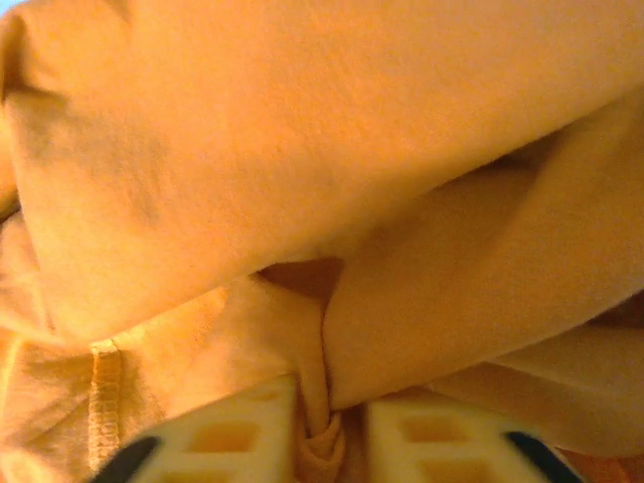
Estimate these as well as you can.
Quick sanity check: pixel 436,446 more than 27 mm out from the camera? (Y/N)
Y.

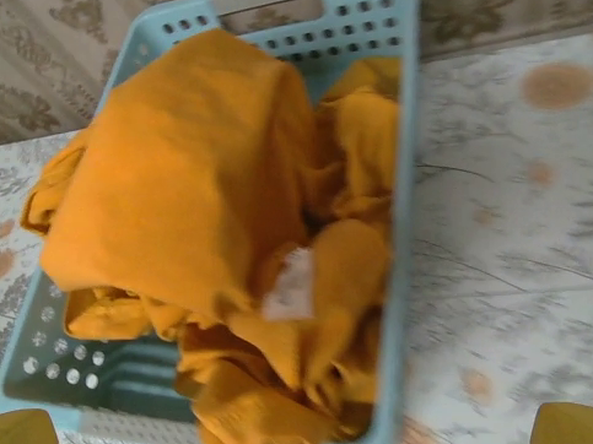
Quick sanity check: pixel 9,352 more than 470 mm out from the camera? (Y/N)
N.

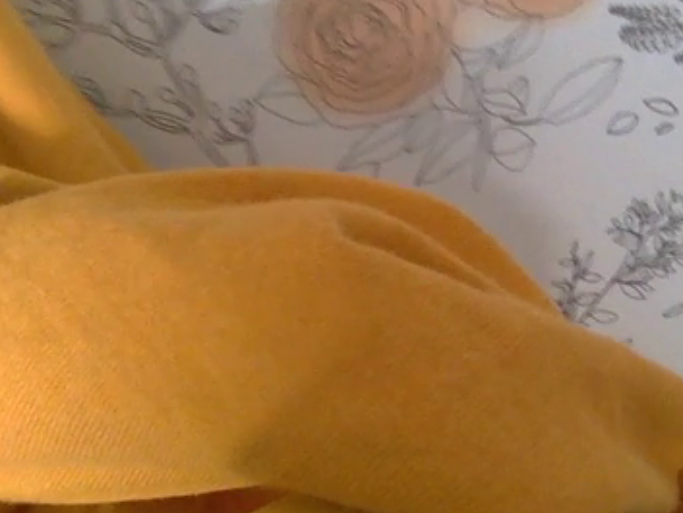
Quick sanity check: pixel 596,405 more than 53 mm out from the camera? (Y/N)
Y.

